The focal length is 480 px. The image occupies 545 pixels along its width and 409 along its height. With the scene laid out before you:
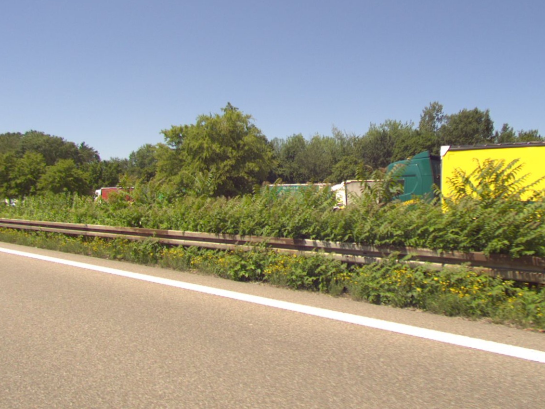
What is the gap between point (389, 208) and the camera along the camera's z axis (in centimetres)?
810

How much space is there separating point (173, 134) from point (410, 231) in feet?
157

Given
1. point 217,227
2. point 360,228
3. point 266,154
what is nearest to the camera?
point 360,228

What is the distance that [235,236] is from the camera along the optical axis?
30.4ft

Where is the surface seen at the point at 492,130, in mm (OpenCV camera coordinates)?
(36068, -11726, 76603)

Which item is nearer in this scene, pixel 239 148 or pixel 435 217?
pixel 435 217

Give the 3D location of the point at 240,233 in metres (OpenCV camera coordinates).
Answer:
(-0.60, 0.53, 9.25)

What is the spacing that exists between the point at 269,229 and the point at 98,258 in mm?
5038

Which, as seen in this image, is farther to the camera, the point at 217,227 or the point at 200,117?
the point at 200,117

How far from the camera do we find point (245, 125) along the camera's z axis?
46.1 meters

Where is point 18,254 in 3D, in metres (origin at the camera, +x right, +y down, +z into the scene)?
(-6.65, 1.27, 12.98)

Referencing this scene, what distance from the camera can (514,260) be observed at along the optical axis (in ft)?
19.0

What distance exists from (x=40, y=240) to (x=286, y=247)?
10326 mm

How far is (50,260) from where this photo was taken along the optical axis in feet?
38.2

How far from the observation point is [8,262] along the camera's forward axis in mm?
11516

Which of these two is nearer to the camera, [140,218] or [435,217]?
[435,217]

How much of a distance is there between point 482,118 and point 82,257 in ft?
250

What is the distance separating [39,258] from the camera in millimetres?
12038

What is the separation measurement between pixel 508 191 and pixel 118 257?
8.57 metres

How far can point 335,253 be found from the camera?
304 inches

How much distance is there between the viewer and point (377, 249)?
7.16m

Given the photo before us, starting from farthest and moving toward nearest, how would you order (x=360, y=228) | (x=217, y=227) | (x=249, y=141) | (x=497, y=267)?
(x=249, y=141)
(x=217, y=227)
(x=360, y=228)
(x=497, y=267)

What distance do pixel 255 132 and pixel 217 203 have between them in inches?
1364
